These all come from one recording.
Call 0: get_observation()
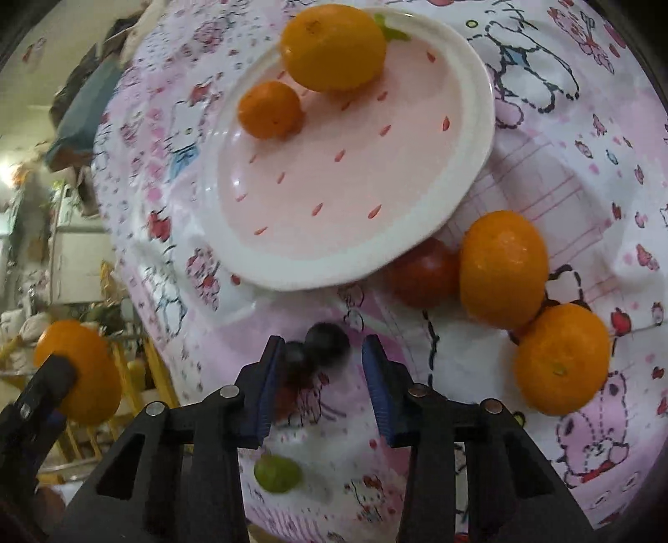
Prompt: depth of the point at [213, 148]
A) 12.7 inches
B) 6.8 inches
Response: B) 6.8 inches

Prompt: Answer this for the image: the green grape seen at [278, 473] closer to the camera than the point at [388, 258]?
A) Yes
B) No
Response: B) No

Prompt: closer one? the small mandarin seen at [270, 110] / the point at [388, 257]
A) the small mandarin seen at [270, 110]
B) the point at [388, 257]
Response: B) the point at [388, 257]

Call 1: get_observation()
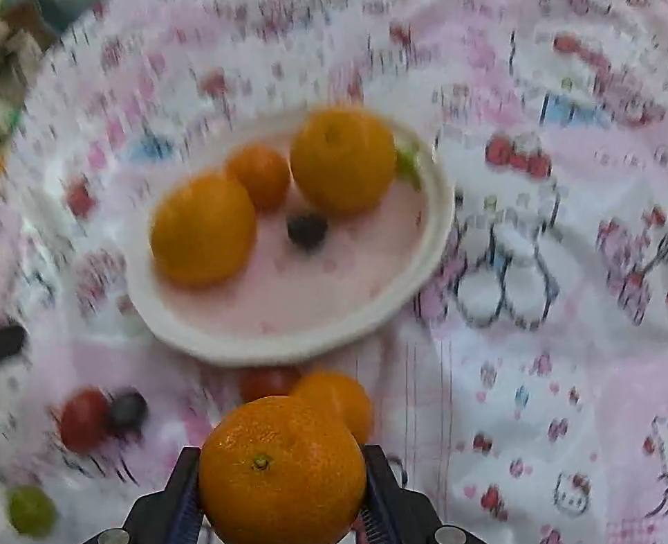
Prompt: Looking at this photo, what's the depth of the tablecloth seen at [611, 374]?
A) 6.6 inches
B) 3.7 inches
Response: A) 6.6 inches

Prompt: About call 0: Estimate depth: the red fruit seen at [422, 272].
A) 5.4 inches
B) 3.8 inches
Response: B) 3.8 inches

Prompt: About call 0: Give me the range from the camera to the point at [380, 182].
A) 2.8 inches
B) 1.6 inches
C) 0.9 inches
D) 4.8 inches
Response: D) 4.8 inches

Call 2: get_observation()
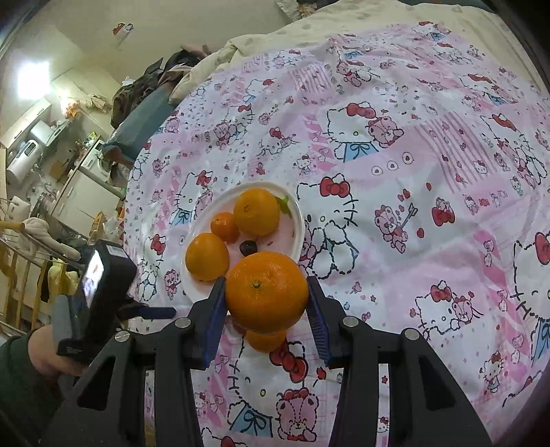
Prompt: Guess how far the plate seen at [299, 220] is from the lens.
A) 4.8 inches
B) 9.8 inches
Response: B) 9.8 inches

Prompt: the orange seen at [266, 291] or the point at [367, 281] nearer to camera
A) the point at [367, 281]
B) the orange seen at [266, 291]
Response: B) the orange seen at [266, 291]

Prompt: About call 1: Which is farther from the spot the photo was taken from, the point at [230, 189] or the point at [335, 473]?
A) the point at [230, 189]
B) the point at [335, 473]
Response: A) the point at [230, 189]

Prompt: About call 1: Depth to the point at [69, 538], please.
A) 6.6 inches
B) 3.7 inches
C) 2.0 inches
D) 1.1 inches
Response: A) 6.6 inches

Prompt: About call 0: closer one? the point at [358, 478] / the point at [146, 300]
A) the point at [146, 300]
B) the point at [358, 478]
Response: B) the point at [358, 478]

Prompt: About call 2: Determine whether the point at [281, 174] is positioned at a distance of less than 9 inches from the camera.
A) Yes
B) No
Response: B) No

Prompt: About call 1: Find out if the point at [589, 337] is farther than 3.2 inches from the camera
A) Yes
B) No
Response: A) Yes

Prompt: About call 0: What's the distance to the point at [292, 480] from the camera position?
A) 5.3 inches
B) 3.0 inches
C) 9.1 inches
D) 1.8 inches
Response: A) 5.3 inches

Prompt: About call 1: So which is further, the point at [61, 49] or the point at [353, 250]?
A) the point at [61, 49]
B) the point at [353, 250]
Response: A) the point at [61, 49]

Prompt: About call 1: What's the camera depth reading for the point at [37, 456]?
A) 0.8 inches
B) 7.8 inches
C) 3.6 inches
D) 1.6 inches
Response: B) 7.8 inches

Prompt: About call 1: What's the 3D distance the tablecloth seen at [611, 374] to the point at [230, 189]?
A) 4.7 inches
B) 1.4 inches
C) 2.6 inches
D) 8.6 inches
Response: D) 8.6 inches

